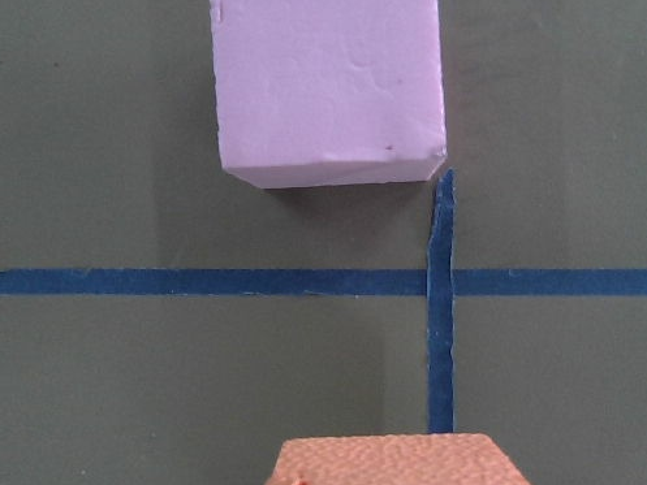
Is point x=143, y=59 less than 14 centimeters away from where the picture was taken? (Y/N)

N

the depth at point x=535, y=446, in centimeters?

21.7 centimeters

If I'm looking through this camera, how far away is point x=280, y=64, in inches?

6.6 inches

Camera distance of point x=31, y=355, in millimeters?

230 millimeters

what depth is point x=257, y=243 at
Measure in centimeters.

22.6 centimeters

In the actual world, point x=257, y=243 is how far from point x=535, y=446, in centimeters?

12.7 centimeters

